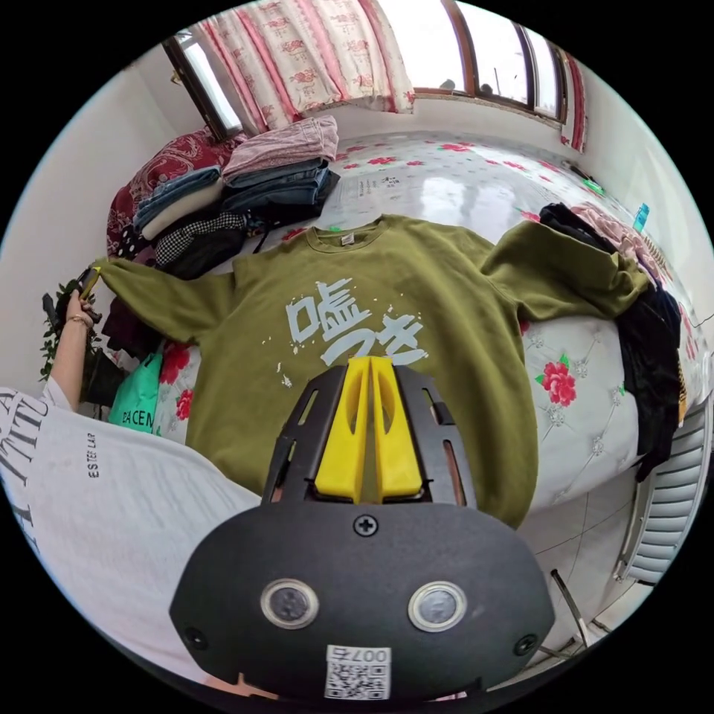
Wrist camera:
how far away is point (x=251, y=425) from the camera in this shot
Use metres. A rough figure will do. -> 0.46 m
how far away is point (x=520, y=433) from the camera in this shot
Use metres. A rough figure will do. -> 0.30 m
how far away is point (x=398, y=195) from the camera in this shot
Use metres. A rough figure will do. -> 0.75 m
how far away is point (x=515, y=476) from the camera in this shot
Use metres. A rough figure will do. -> 0.27 m
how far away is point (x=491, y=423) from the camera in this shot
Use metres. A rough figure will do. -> 0.32 m
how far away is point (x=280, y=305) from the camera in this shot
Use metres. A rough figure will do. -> 0.58 m
